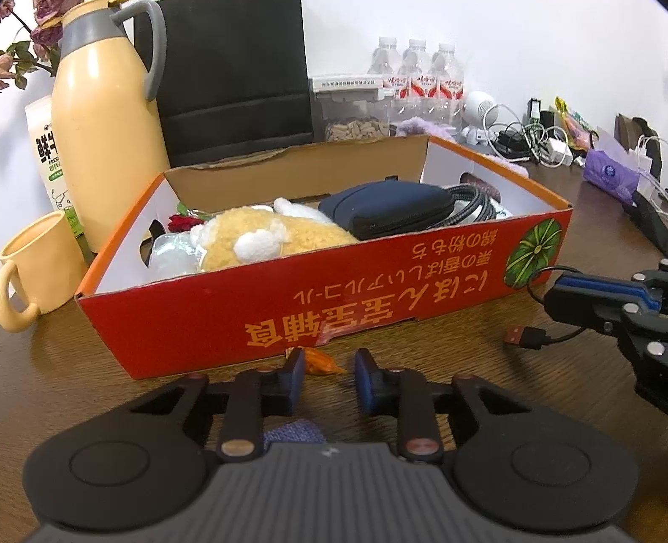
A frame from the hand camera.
The spot at <256, 227> and the spot at <186, 173>: which is further from the camera?
Answer:
Measured from the camera, the farther of the spot at <256, 227> and the spot at <186, 173> is the spot at <186, 173>.
Which is closer to where the photo was taken from, the spot at <177, 139> or the spot at <207, 53>?
Answer:
Of the spot at <207, 53> and the spot at <177, 139>, the one nearer the lens is the spot at <207, 53>.
Give me the depth of the spot at <112, 387>.
Answer:
The z-distance from the camera to the spot at <112, 387> is 159 millimeters.
